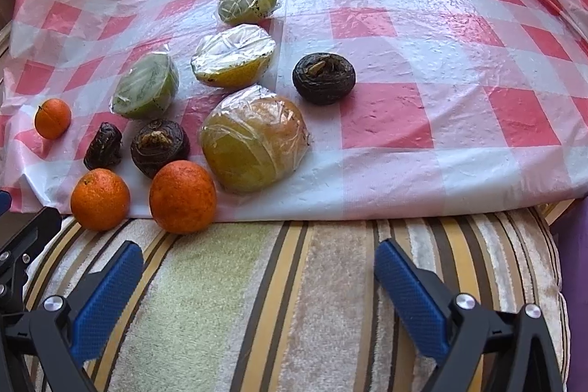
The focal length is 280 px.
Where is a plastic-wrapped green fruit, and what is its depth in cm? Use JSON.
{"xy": [255, 138], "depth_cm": 14.1}
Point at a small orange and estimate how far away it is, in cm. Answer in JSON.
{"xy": [183, 201], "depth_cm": 13.2}
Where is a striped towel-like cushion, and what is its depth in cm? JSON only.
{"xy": [257, 339], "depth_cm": 9.0}
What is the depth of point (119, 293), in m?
0.086
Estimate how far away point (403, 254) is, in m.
0.092
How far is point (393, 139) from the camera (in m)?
0.151
